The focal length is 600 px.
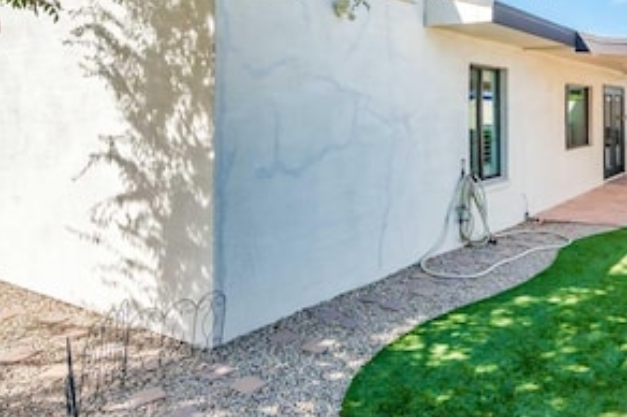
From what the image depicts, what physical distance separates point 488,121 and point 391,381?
6.13 metres

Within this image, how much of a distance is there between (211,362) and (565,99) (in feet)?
33.6

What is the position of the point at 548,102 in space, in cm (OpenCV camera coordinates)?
(495, -222, 1191)

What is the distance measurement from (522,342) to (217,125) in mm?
3510

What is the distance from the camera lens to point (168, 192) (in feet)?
20.8

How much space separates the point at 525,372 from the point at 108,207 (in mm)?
4585

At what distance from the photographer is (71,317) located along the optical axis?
7.43m

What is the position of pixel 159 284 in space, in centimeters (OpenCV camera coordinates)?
(-146, 71, 660)

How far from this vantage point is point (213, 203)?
5966 millimetres

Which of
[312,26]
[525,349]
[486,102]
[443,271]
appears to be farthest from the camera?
[486,102]

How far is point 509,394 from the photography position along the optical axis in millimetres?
4722

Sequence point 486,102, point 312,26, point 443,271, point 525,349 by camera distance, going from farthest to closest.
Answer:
point 486,102 → point 443,271 → point 312,26 → point 525,349

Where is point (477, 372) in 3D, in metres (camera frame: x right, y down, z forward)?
(1.40, 1.35, 5.14)

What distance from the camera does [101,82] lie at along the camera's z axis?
6.92 m

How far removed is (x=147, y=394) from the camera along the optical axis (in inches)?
212

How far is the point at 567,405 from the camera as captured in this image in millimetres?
4473

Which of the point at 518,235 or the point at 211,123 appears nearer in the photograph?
the point at 211,123

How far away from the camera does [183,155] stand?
242 inches

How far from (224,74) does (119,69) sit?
4.94 ft

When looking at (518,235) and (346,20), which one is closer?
(346,20)

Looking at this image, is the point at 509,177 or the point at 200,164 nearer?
the point at 200,164

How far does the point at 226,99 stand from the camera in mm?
5875

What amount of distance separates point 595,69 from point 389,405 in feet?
41.2
